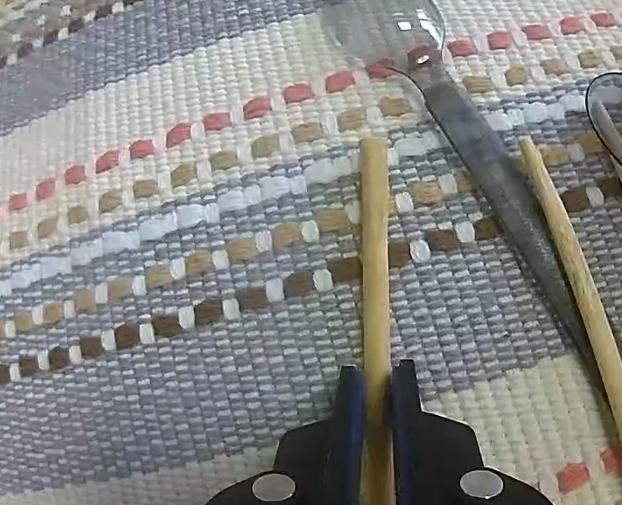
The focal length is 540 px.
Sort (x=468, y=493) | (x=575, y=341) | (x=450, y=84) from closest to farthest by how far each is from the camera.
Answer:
1. (x=468, y=493)
2. (x=575, y=341)
3. (x=450, y=84)

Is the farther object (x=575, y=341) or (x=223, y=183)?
(x=223, y=183)

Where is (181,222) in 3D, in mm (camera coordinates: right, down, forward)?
(-37, -9, 151)

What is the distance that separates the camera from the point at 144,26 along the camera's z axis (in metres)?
0.18

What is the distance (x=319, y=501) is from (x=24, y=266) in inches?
5.17

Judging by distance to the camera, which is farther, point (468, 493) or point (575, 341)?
point (575, 341)

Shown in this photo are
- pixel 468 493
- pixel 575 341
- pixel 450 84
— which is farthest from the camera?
pixel 450 84

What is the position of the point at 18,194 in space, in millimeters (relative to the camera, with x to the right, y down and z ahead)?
(-102, -20, 167)

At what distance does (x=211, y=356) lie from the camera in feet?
0.46

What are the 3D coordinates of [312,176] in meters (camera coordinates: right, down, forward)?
(0.000, -0.021, 0.147)

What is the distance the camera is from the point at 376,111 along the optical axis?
0.15m

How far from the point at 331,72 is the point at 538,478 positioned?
0.13 metres

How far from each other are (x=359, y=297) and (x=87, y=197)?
9.1cm

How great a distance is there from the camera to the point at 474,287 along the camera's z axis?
0.431ft

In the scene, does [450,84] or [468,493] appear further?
[450,84]

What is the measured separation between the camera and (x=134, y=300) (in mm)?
147

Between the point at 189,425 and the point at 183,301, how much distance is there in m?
0.03

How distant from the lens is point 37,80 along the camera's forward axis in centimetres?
18.1

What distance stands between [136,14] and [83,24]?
0.95 inches

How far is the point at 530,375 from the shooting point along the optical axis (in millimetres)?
123

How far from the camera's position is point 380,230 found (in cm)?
13.8

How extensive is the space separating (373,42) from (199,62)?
5.7 cm

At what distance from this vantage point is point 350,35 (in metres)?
0.16
